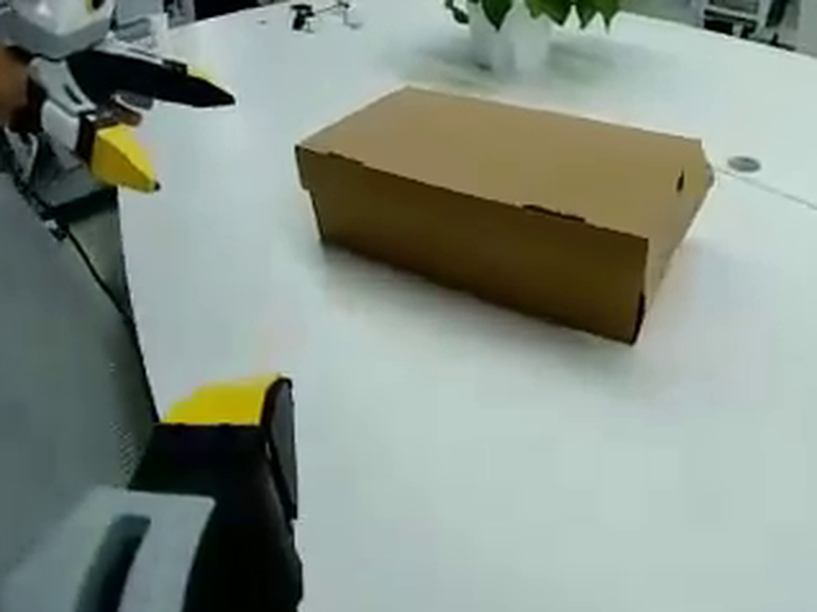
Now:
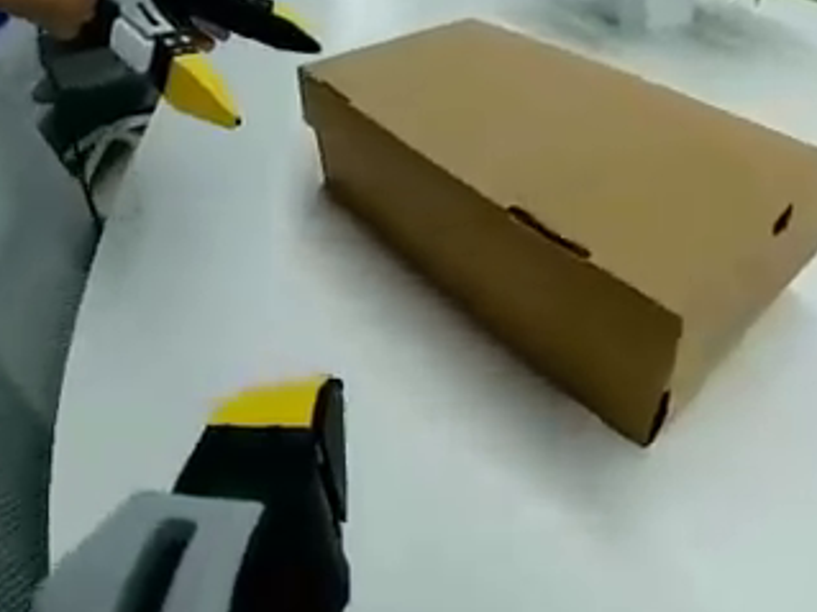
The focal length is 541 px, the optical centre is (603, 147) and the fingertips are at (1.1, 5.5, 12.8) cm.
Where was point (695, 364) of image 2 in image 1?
[652, 279]
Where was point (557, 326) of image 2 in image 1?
[558, 276]
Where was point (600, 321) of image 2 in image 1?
[589, 262]
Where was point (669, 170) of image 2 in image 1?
[606, 168]
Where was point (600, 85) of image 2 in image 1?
[522, 121]
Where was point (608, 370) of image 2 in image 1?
[596, 294]
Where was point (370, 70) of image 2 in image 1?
[357, 138]
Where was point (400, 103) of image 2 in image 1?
[398, 158]
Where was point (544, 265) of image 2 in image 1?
[544, 237]
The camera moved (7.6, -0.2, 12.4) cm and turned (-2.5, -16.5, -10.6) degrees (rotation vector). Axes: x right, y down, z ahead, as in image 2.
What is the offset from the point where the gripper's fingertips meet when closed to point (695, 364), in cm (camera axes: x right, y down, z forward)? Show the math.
In image 1: (652, 279)
Lens distortion: small
Corrected for the turn = (652, 279) rotated by (2.5, 16.5, 10.6) degrees = (790, 284)
Parallax in x = 790 - 695 = 95 px
Pixels from centre = 790 - 603 = 187 px
Depth = (focal length · move right - pixels from centre · move ahead) / parallax = (541 · 7.6 - 187 · 12.4) / 95 = (4111.6 - 2318.8) / 95 = 1792.8 / 95 = 18.9 cm
Right of the camera ≈ 3.4 cm
Down from the camera ≈ 8.1 cm
From the fingertips = (right, down, depth) - fingertips = (3.4, 8.1, 18.9) - (1.1, 5.5, 12.8) = (2.3, 2.6, 6.1) cm
Between the fingers? no
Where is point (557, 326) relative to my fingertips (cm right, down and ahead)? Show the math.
In image 1: (558, 276)
Lens distortion: small
Corrected for the turn = (558, 276) rotated by (2.5, 16.5, 10.6) degrees = (693, 257)
Parallax in x = 693 - 557 = 136 px
Pixels from centre = 693 - 603 = 90 px
Depth = (focal length · move right - pixels from centre · move ahead) / parallax = (541 · 7.6 - 90 · 12.4) / 136 = (4111.6 - 1116) / 136 = 2995.6 / 136 = 22.0 cm
Right of the camera ≈ -2.0 cm
Down from the camera ≈ 7.6 cm
From the fingertips = (right, down, depth) - fingertips = (-2.0, 7.6, 22.0) - (1.1, 5.5, 12.8) = (-3.1, 2.1, 9.2) cm
Between the fingers? no
